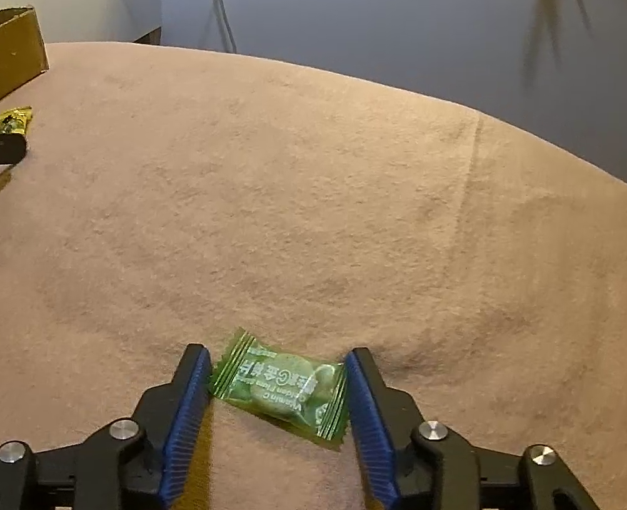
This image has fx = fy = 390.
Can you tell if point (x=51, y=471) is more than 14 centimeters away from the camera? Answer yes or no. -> no
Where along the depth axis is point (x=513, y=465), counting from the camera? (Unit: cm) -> 7.1 centimeters
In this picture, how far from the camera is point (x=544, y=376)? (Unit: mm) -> 126 millimeters
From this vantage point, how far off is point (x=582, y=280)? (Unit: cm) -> 15.8 centimeters
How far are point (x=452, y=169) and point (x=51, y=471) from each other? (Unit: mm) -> 214 millimeters
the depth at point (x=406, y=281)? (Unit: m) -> 0.149 meters
